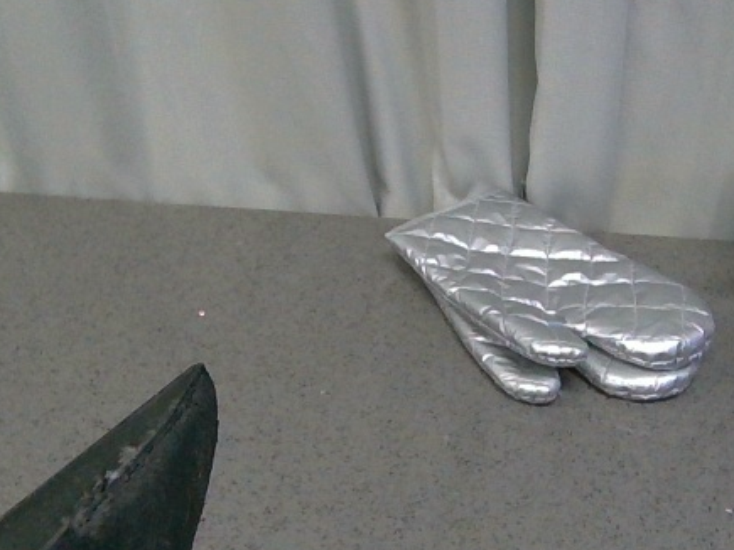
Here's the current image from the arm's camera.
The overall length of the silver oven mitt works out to 278 mm.
